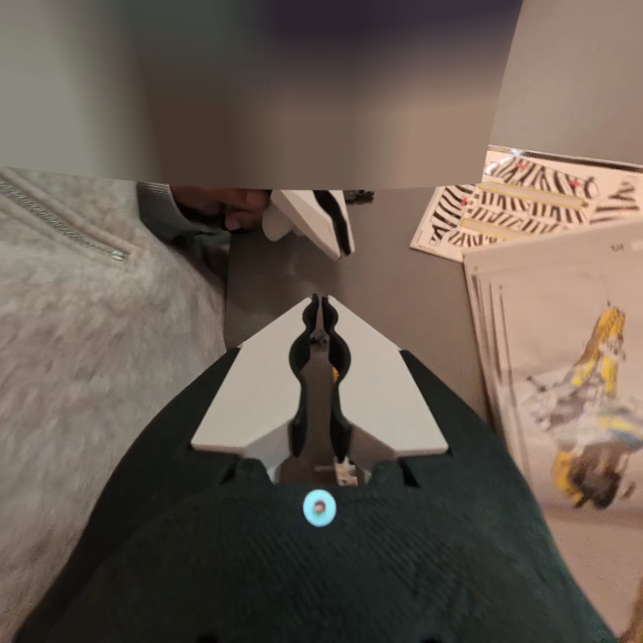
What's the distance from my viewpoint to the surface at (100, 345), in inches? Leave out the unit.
6.9
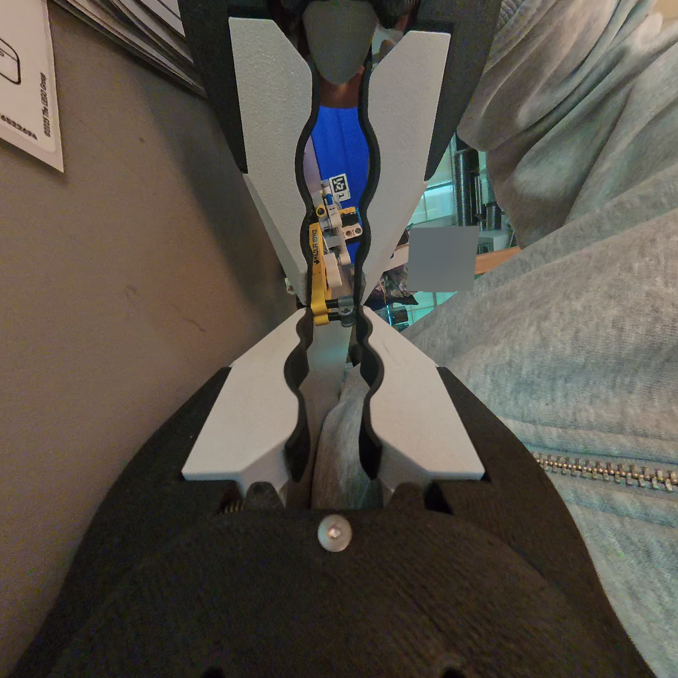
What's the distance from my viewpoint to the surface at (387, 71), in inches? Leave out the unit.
3.6
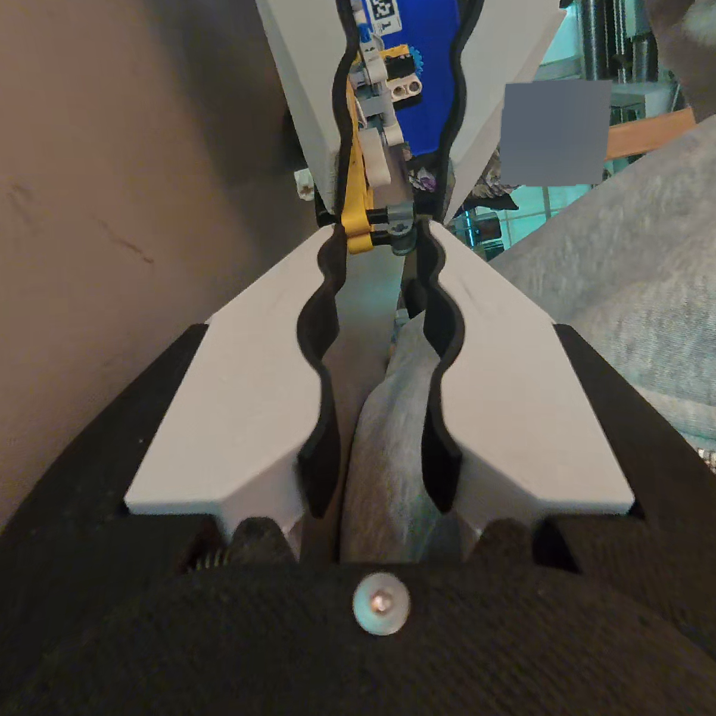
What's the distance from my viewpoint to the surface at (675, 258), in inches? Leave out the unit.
4.8
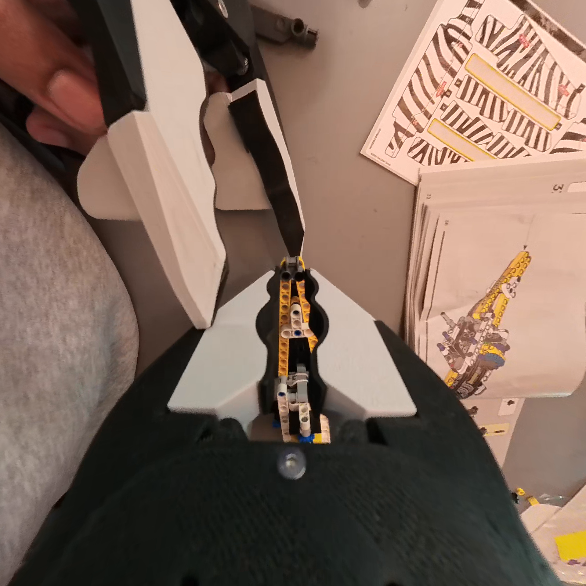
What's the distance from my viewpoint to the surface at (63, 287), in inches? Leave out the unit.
5.7
